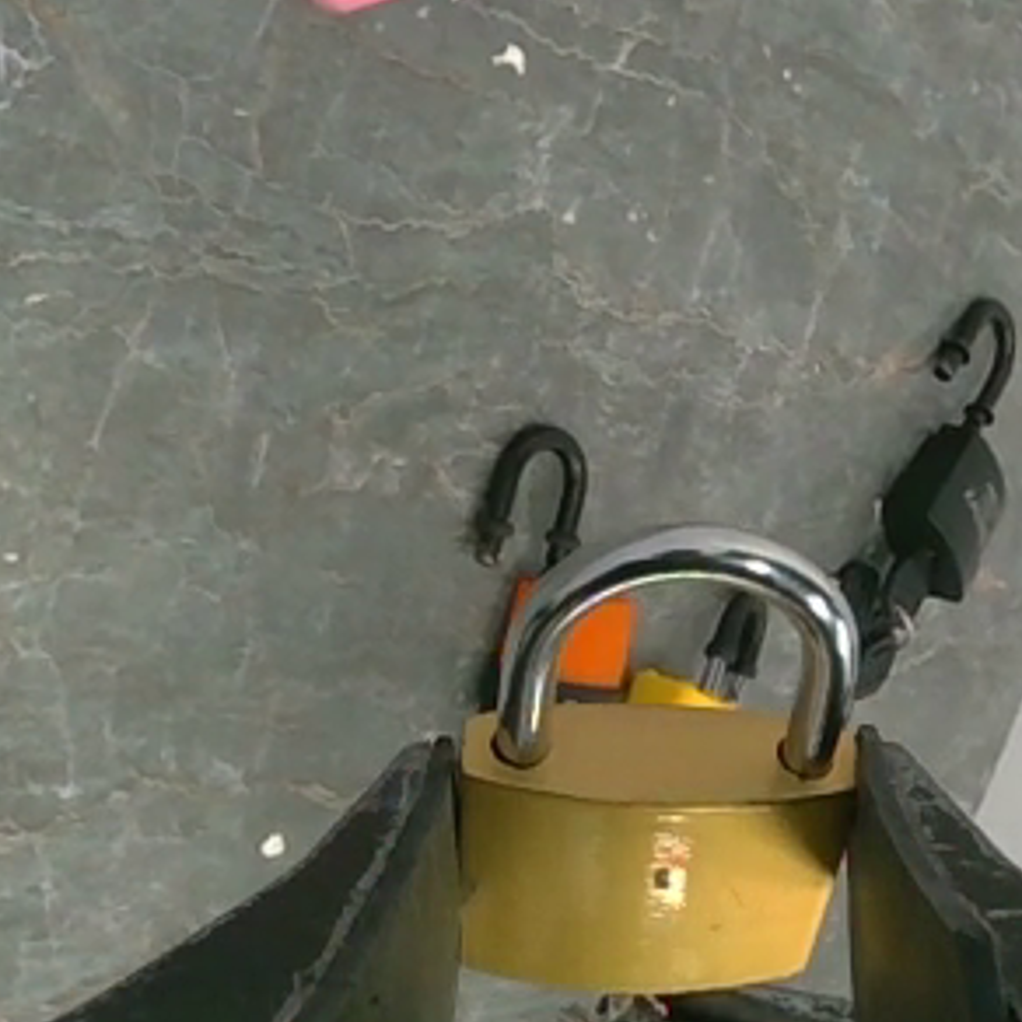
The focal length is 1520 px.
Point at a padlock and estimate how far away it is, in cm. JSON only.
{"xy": [652, 817], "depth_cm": 14.3}
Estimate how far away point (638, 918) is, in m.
0.15
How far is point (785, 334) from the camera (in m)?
0.50
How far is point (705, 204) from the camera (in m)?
0.45
